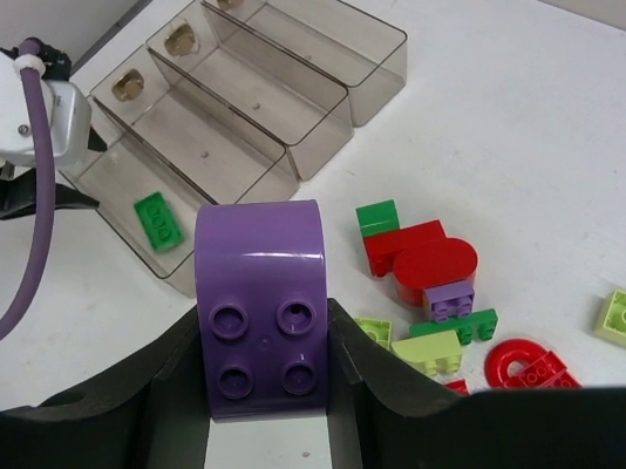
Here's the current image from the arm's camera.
In a re-render with exponential distance fog, which would show weaker contrast, the purple brick seen at (257, 251) or the green brick seen at (163, 233)?
The green brick
If the image were rotated 180 degrees in its own plane, which side of the purple brick seen at (257, 251) would the green brick seen at (163, 233) be on, left or right?
Right
Would it be wrong to deny that the purple brick seen at (257, 251) is to the left of the green brick seen at (163, 233), from the camera's perspective?
No
